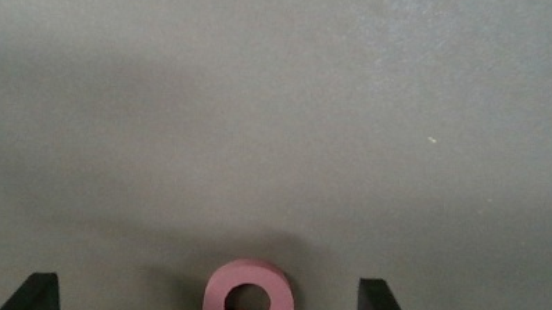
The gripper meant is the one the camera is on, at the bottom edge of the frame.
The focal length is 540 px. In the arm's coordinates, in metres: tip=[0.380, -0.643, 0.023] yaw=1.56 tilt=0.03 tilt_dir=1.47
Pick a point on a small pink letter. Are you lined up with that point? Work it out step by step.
Small pink letter: at (246, 305)
Going straight down, the gripper lands at: (211, 275)
Gap right in the image ≈ 0.011 m
Gap up in the image ≈ -0.015 m
Image right, in the arm's axes = (cos(yaw), sin(yaw)) = (cos(1.56), sin(1.56)) = (0.011, 1.000)
Image up, in the arm's axes = (-sin(yaw), cos(yaw)) = (-1.000, 0.011)
Move = gap right · image right + gap up · image up = 0.011 · (0.011, 1.000) + (-0.015) · (-1.000, 0.011) = (0.015, 0.011) m
Goal = tip + move = (0.380, -0.643) + (0.015, 0.011) = (0.395, -0.632) m
Length of the move = √(0.015² + 0.011²) = 0.019 m
Lined up (within 0.02 m)? 0.019 < 0.02, so yes
